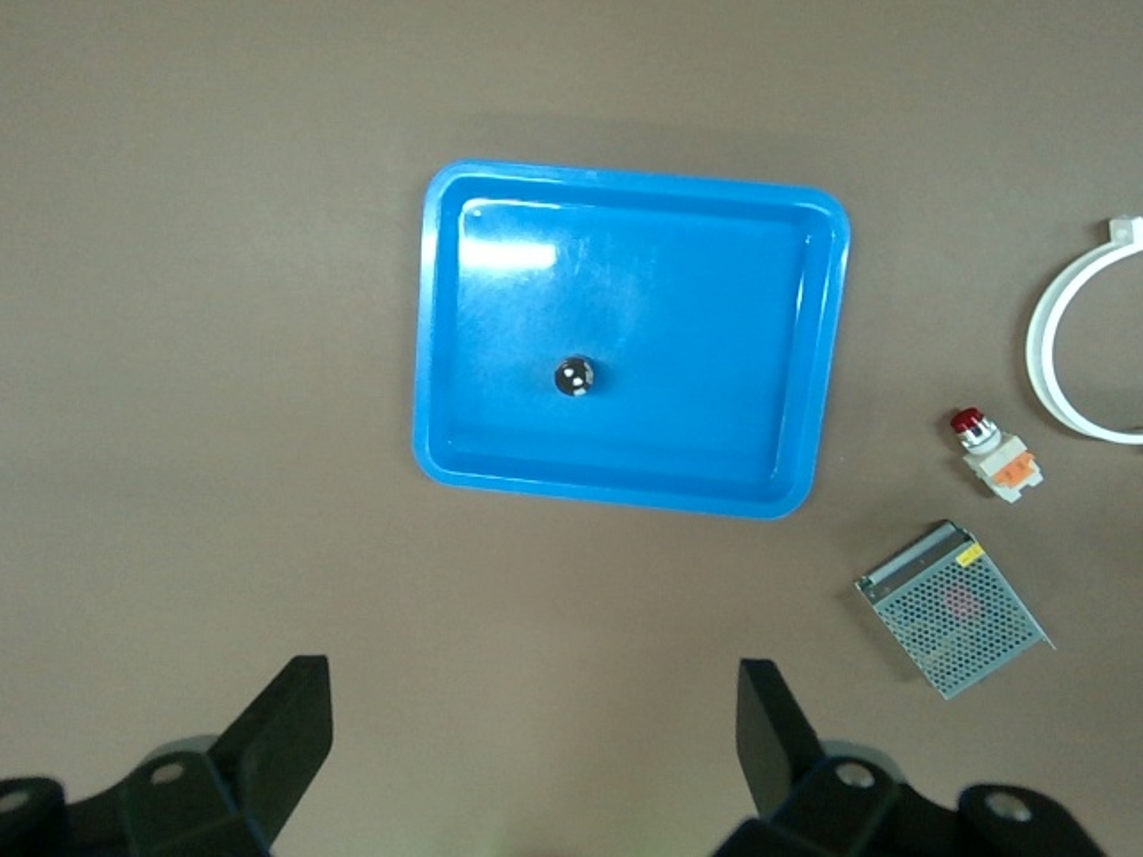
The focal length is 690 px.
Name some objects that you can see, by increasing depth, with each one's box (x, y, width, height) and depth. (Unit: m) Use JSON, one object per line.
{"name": "white plastic ring", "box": [1025, 216, 118, 229], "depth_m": 0.550}
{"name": "metal power supply", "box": [855, 521, 197, 179], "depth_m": 0.571}
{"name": "blue plastic tray", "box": [414, 162, 436, 358], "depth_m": 0.582}

